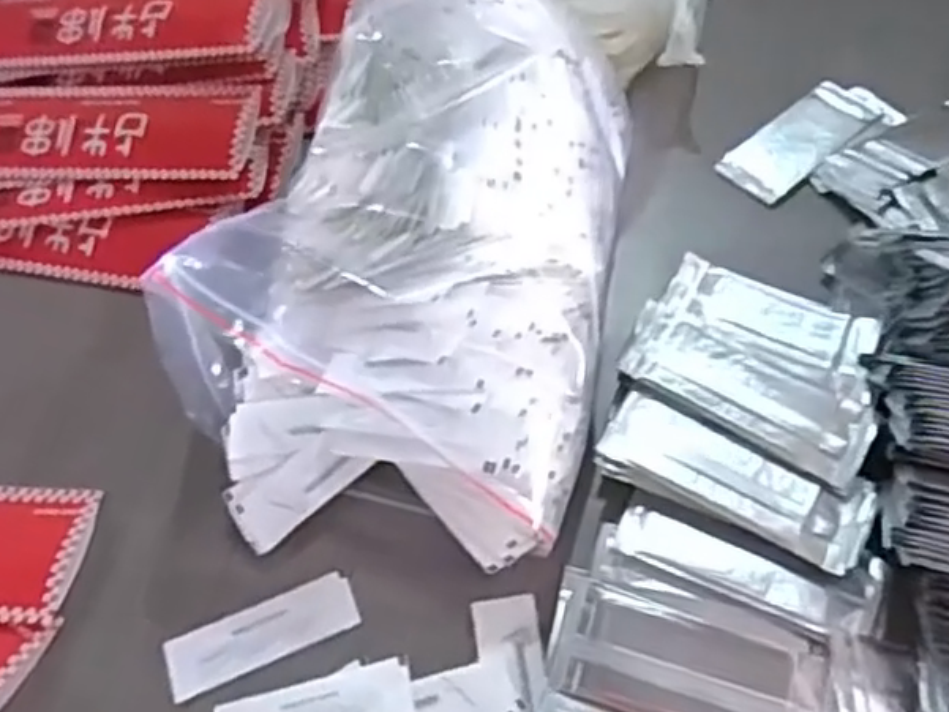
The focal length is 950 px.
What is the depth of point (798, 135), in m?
0.642
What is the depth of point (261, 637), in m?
0.467
